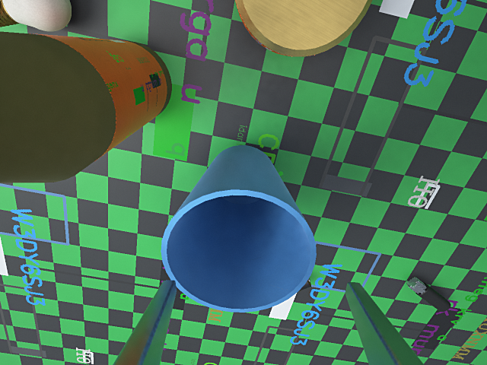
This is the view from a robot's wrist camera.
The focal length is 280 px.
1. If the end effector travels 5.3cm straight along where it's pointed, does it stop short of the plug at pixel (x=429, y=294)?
Yep.
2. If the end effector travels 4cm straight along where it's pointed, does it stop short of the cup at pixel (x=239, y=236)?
Yep.
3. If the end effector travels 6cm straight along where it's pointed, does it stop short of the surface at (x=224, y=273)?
Nope.
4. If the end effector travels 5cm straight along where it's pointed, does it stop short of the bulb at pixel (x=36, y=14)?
Yep.
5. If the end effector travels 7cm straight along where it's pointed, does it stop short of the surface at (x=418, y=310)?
Yep.
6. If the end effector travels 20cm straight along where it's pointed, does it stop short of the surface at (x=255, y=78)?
Nope.
